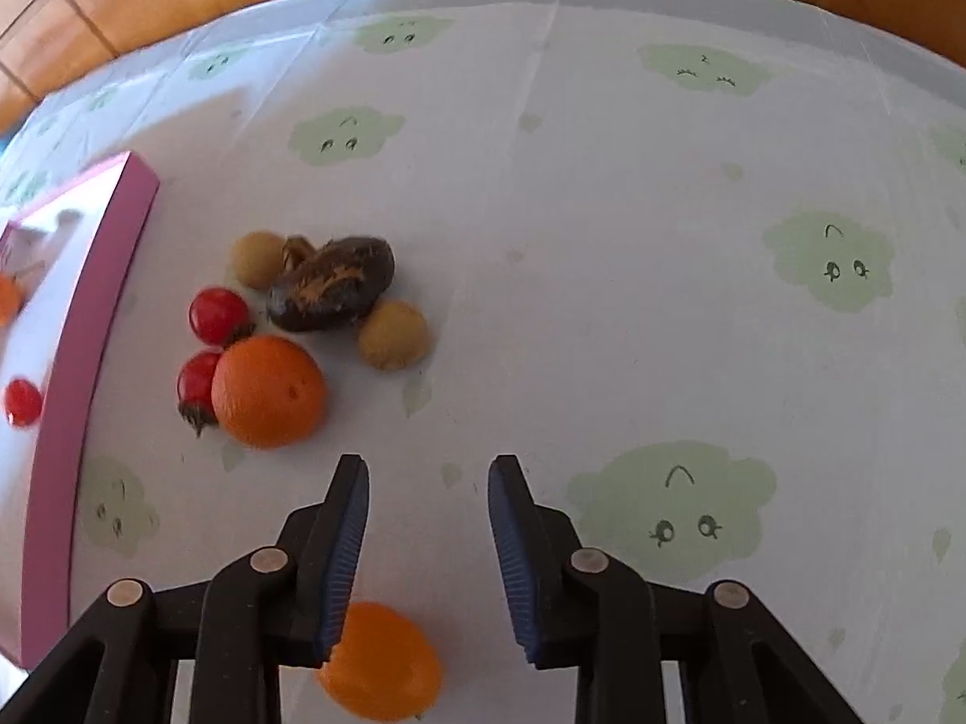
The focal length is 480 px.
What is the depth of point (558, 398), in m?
0.152
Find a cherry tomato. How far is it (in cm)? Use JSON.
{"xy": [24, 402], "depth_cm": 20.1}
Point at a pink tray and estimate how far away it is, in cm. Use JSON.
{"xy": [68, 247], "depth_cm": 27.5}
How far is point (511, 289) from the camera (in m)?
0.172
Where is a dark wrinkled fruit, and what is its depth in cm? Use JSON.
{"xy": [334, 289], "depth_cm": 15.3}
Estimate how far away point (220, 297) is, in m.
0.185
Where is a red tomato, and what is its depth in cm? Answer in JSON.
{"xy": [216, 314], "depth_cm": 18.4}
